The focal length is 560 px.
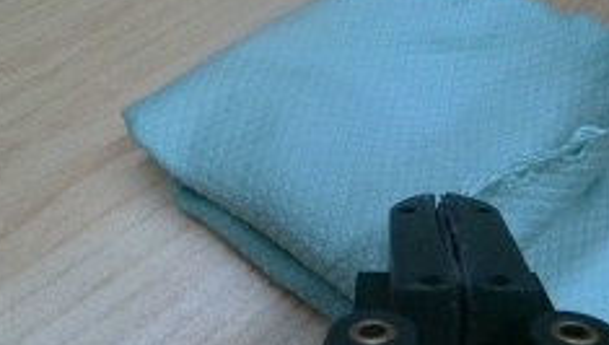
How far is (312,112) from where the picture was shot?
13.0 cm

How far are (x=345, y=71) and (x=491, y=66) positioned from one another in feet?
0.150

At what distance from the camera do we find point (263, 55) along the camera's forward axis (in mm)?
143

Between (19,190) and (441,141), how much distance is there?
105mm

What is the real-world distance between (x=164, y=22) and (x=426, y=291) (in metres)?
0.138

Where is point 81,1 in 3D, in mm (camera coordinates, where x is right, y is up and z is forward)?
(-68, 52, 187)

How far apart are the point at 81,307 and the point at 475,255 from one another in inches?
3.61

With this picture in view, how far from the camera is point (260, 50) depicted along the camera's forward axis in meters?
0.145

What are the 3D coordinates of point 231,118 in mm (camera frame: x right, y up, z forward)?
(-15, 11, 123)

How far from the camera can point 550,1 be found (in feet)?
0.632

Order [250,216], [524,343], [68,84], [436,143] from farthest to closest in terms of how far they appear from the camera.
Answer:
[68,84] → [436,143] → [250,216] → [524,343]

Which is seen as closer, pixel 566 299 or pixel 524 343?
pixel 524 343

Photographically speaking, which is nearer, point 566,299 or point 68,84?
point 566,299

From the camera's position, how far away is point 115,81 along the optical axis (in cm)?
16.8

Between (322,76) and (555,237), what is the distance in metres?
0.070

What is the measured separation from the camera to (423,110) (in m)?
0.145

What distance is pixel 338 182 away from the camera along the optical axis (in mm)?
114

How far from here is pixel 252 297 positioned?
0.132m

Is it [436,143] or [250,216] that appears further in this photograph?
[436,143]

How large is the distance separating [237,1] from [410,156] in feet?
0.298

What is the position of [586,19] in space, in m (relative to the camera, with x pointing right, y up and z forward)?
(0.091, 0.050, 0.173)

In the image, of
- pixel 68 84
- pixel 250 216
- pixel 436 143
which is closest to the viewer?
pixel 250 216

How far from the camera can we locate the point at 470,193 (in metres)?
0.115
